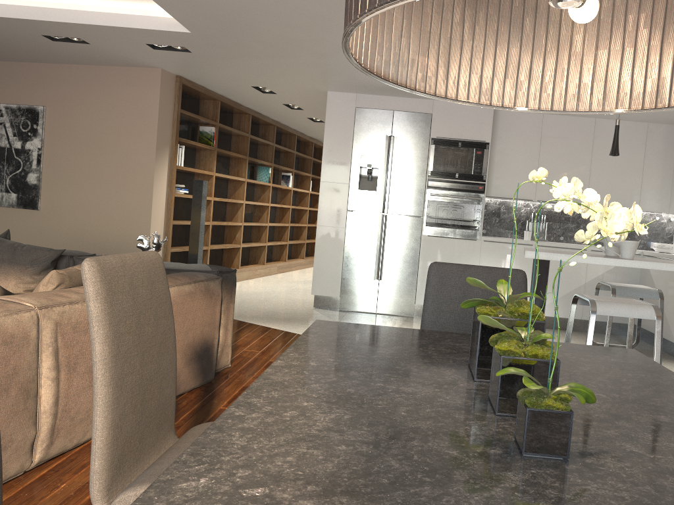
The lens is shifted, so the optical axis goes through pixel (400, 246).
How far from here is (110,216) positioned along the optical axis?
6.37 m

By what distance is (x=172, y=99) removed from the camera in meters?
6.46

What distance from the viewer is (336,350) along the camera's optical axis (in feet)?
4.91

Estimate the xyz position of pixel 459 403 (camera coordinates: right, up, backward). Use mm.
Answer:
(116, -309, -1141)

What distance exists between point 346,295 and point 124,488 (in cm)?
536

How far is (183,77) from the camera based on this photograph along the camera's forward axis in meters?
6.56

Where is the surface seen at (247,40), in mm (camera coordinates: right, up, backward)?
(-1291, 1739, -4877)

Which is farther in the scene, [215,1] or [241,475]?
[215,1]

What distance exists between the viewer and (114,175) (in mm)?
6348

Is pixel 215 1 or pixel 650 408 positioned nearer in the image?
pixel 650 408

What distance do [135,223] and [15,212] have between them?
153 centimetres

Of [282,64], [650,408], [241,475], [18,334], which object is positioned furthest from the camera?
[282,64]

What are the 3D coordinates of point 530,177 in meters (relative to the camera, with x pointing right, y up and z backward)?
(0.31, 0.16, -1.37)

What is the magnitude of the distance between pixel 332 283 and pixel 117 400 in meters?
5.39

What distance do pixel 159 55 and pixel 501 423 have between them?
224 inches

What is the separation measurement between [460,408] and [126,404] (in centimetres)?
80

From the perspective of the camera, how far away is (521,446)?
917 millimetres

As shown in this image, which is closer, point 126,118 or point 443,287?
point 443,287

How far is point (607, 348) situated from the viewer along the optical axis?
1840 millimetres

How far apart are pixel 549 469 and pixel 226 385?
3.03 meters

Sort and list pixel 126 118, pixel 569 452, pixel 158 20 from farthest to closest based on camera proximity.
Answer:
pixel 126 118, pixel 158 20, pixel 569 452

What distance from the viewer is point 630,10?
782mm

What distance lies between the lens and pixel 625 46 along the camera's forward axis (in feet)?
3.05
